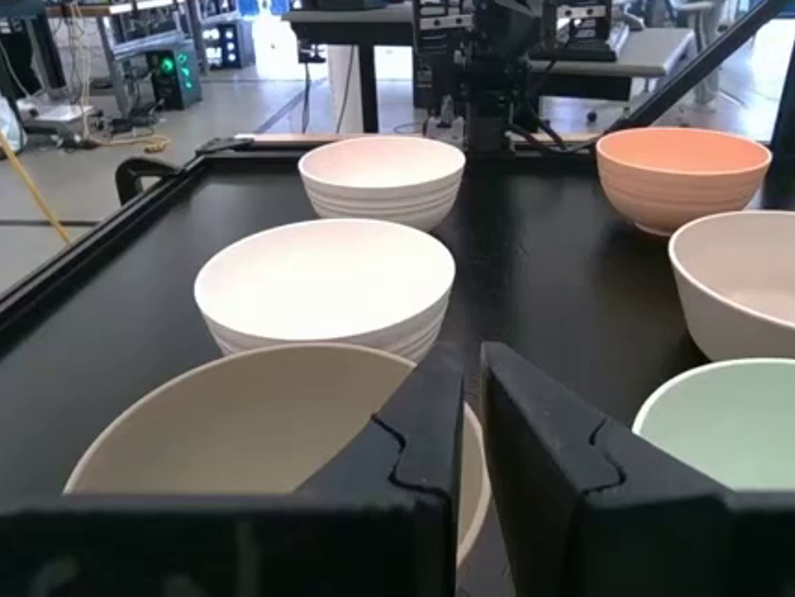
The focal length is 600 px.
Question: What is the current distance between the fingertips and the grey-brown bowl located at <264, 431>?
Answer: That's about 20.3 cm.

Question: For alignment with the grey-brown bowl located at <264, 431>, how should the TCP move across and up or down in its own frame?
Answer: It's 8.3 cm left and 11.5 cm down.

